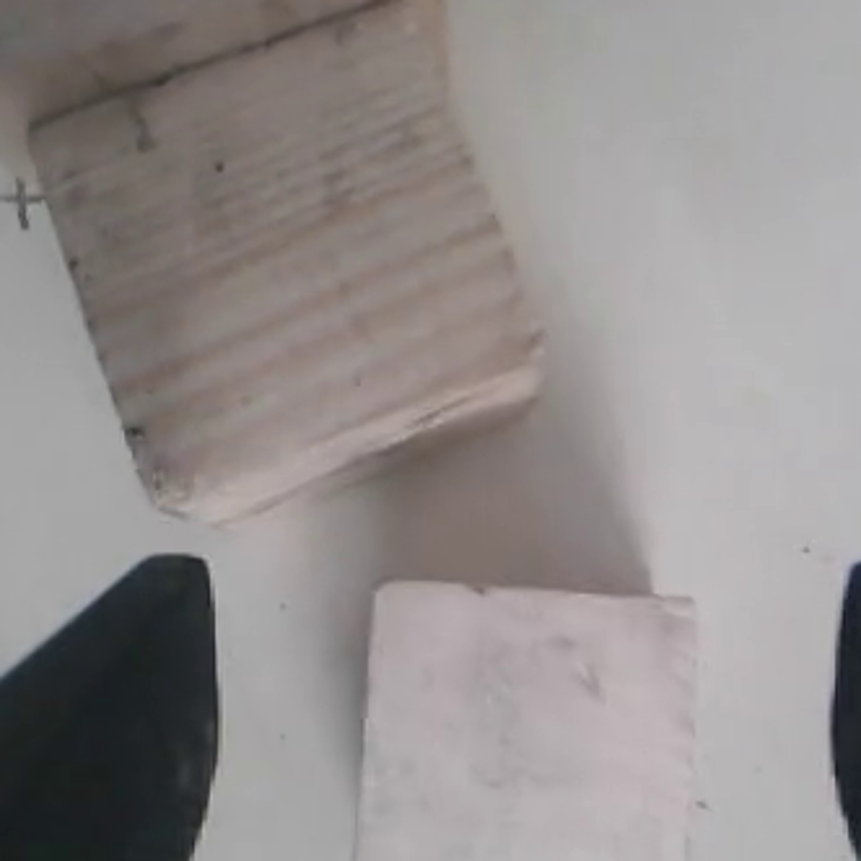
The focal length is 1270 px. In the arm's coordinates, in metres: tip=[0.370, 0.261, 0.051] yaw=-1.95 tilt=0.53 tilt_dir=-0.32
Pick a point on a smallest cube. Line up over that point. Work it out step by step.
Smallest cube: pixel (527, 787)
Going straight down, the gripper lands at: (522, 611)
Gap right in the picture: about 0.001 m
Gap up in the picture: about -0.019 m
Picture right, in the arm's axes = (cos(yaw), sin(yaw)) = (cos(-1.95), sin(-1.95)) = (-0.370, -0.929)
Picture up, in the arm's axes = (-sin(yaw), cos(yaw)) = (0.929, -0.370)
Move = gap right * picture right + gap up * picture up = 0.001 * (-0.370, -0.929) + (-0.019) * (0.929, -0.370) = (-0.018, 0.006) m
Target = tip + move = (0.370, 0.261) + (-0.018, 0.006) = (0.352, 0.267) m
Length of the move = sqrt((-0.018)^2 + 0.006^2) = 0.019 m
Lined up before moving (within 0.02 m)? 0.019 < 0.02, so yes
